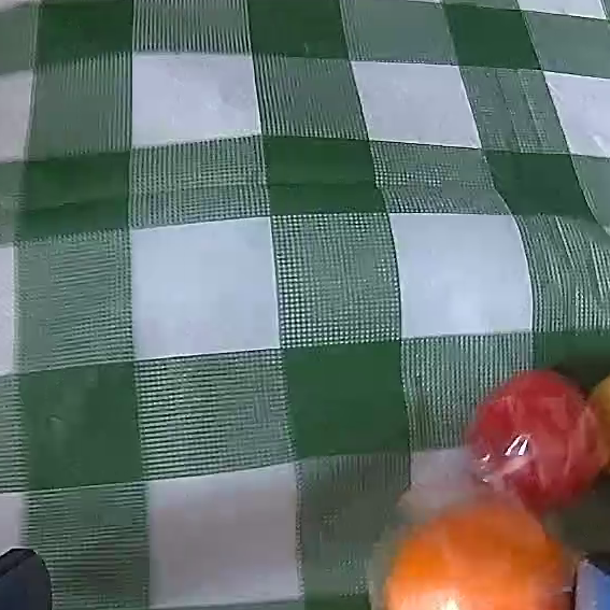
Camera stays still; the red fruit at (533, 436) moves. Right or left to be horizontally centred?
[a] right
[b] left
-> b
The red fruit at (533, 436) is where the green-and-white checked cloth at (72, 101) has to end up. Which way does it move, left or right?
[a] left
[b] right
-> b
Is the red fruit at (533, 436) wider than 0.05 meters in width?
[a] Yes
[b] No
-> b
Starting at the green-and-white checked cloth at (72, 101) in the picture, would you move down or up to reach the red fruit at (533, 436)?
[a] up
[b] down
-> b
